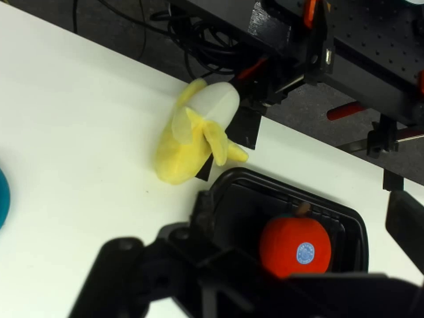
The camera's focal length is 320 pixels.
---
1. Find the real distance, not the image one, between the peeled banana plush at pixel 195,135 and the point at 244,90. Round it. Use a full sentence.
Measured point to point, the peeled banana plush at pixel 195,135 and the point at 244,90 are 0.13m apart.
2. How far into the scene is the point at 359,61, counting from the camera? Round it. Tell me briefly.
The camera is separated from the point at 359,61 by 0.39m.
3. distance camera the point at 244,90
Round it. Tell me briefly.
The depth of the point at 244,90 is 0.41m.
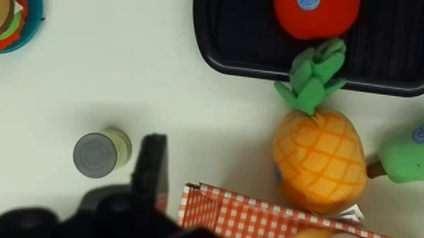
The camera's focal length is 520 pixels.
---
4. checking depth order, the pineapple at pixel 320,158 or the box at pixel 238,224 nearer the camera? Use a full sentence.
Between the pineapple at pixel 320,158 and the box at pixel 238,224, the lens is nearest to the pineapple.
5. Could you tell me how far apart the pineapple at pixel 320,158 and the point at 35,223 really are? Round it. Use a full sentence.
Measured point to point, the pineapple at pixel 320,158 and the point at 35,223 are 0.37m apart.
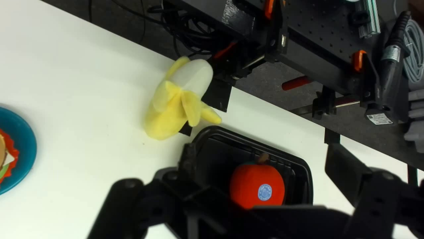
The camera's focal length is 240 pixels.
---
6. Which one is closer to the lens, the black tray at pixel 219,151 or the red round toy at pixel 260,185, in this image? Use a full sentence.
Of the black tray at pixel 219,151 and the red round toy at pixel 260,185, the one in front from the camera's view is the red round toy.
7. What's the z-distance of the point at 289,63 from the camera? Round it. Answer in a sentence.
The distance from the camera to the point at 289,63 comes out to 0.38m.
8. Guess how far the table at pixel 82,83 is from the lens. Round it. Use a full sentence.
Along the camera's viewing axis, the table at pixel 82,83 is 0.31m out.
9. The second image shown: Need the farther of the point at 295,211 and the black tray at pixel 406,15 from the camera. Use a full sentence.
For the point at 295,211 versus the black tray at pixel 406,15, the deeper object is the black tray at pixel 406,15.
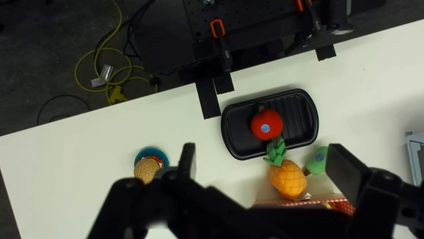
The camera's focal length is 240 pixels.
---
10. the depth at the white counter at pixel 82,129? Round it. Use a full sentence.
The camera sees the white counter at pixel 82,129 at a depth of 0.68m.
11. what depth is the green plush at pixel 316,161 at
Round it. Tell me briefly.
The depth of the green plush at pixel 316,161 is 0.63m.
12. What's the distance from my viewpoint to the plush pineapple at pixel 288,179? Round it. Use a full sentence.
In this image, the depth of the plush pineapple at pixel 288,179 is roughly 0.60m.
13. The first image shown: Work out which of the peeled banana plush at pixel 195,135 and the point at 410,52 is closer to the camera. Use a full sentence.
Comparing how far the peeled banana plush at pixel 195,135 and the point at 410,52 are from the camera, the nearer is the peeled banana plush at pixel 195,135.
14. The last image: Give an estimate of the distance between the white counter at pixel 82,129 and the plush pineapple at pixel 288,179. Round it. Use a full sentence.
The white counter at pixel 82,129 and the plush pineapple at pixel 288,179 sit about 0.57m from each other.
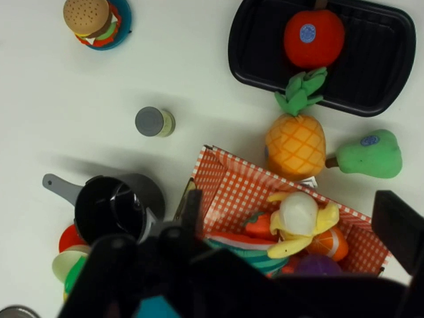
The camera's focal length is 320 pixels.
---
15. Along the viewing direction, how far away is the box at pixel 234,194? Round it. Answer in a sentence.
The distance from the camera to the box at pixel 234,194 comes out to 0.50m.
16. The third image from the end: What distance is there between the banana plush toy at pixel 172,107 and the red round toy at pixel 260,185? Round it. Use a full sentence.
The distance from the banana plush toy at pixel 172,107 to the red round toy at pixel 260,185 is 0.16m.
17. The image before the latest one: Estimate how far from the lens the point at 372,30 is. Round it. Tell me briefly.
From the lens, the point at 372,30 is about 1.45m away.
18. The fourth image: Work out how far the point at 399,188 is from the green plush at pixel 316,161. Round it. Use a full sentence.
Between the point at 399,188 and the green plush at pixel 316,161, the distance is 0.56m.
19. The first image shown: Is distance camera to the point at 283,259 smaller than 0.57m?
yes
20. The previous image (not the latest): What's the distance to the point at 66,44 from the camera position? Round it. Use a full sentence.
In camera coordinates, the point at 66,44 has a depth of 1.51m.
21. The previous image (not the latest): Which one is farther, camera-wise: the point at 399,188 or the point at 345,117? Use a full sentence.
Of the point at 399,188 and the point at 345,117, the one with the larger depth is the point at 345,117.
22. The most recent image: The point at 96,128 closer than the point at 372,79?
no
